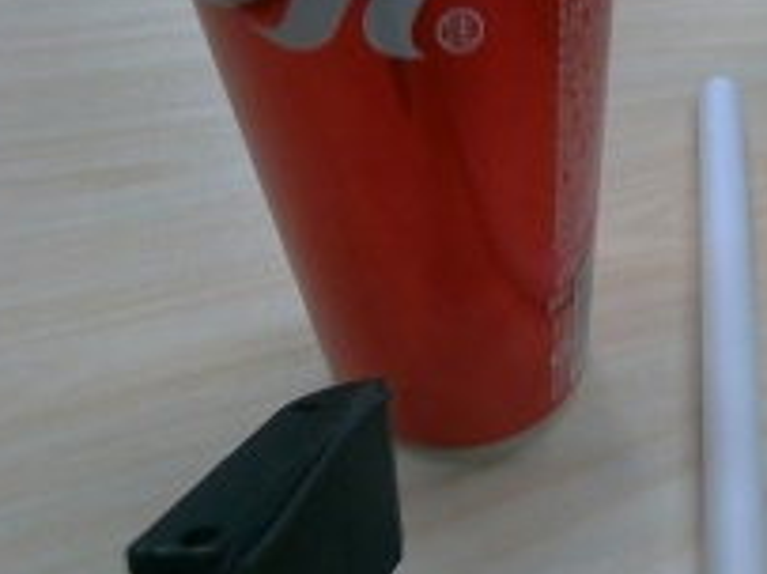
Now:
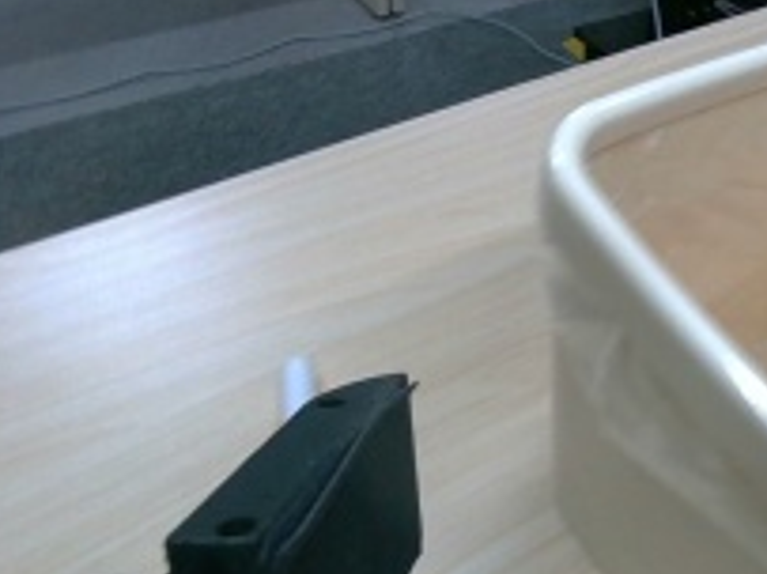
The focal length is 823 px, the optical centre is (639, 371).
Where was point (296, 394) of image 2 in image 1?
[720, 126]
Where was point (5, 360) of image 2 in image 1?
hidden
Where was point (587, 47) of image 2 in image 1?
out of view
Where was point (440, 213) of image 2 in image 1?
out of view
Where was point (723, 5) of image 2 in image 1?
out of view
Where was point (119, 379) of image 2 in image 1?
hidden
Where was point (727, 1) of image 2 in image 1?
out of view
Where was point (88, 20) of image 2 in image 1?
out of view
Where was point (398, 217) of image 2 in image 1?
out of view
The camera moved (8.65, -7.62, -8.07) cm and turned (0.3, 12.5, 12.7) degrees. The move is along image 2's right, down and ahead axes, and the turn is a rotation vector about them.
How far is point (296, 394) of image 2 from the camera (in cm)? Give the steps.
Match in image 1: (720, 126)
Lens distortion: small
With the camera's turn undone = (720, 126) rotated by (-0.3, -12.5, -12.7) degrees = (485, 136)
Disparity in y = 136 - 394 = -258 px
Pixels from centre = 136 - 371 = -235 px
Depth = (focal length · move down - pixels from centre · move ahead) / disparity = (823 · (-7.62) - (-235) · (-8.07)) / (-258) = (-6271.26 - 1896.45) / (-258) = -8167.71 / (-258) = 31.7 cm
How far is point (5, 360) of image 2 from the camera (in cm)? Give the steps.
Match in image 1: hidden, so can't triangulate
Estimated depth ≈ 31.1 cm
